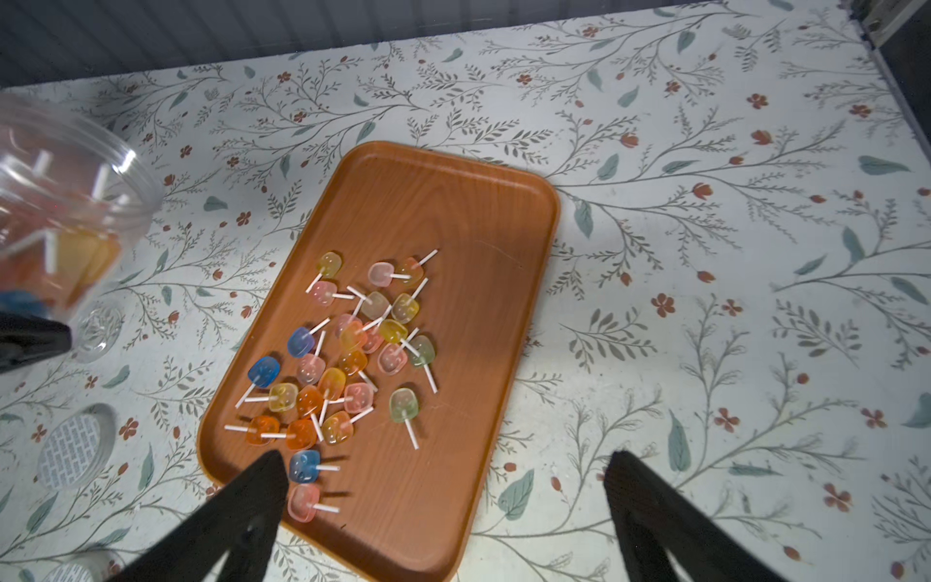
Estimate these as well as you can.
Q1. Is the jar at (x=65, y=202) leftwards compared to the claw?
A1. Yep.

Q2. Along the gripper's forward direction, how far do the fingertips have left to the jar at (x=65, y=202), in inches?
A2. 2.5 in.

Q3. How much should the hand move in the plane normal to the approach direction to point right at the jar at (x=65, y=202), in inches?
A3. Left 6.0 in / up 2.3 in.

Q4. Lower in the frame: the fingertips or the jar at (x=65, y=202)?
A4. The fingertips.

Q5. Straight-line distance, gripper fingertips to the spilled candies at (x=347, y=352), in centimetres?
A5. 18.6 cm.

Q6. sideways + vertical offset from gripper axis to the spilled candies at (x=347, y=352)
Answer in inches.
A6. Left 3.3 in / down 2.9 in.

